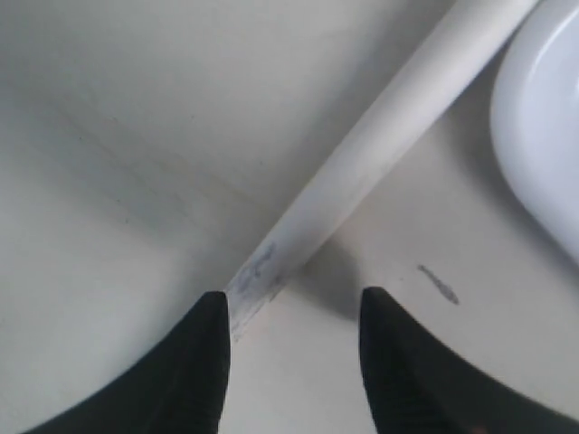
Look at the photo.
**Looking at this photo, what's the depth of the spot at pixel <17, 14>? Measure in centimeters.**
17.4 centimeters

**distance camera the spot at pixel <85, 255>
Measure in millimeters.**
188 millimeters

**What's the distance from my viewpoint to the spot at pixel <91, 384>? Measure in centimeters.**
20.5 centimeters

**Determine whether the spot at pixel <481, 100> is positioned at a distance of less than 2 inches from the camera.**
No

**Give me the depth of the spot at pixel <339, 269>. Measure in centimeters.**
14.0 centimeters

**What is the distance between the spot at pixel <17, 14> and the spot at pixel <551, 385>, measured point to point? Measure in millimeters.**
220 millimeters

